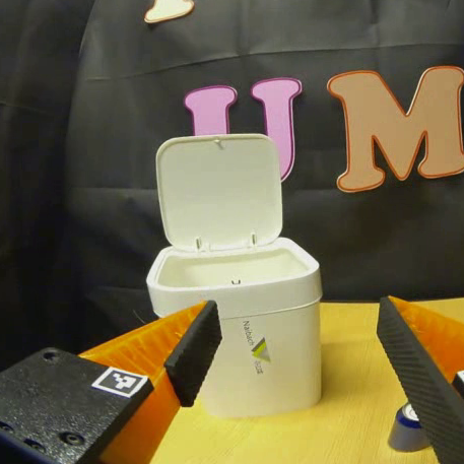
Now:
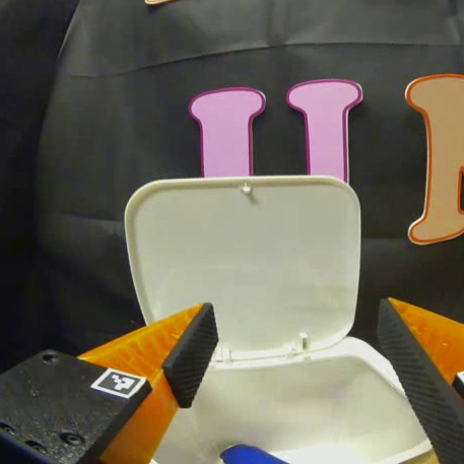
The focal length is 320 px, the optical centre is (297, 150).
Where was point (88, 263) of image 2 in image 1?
[108, 223]
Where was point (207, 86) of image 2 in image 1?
[195, 85]
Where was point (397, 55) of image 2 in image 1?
[330, 57]
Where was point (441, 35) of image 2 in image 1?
[363, 40]
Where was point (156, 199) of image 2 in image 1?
[172, 147]
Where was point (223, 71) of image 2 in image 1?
[206, 74]
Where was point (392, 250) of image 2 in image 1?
[330, 197]
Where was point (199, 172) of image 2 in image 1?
hidden
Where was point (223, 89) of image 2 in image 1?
[207, 87]
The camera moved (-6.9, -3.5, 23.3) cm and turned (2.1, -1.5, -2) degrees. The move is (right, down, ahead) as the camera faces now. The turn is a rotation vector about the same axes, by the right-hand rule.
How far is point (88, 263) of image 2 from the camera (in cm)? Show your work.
In image 1: (108, 223)
Lens distortion: too large to triangulate
Depth: about 56.9 cm
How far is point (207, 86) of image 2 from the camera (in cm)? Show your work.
In image 1: (195, 85)
Lens distortion: too large to triangulate
Depth: about 57.7 cm
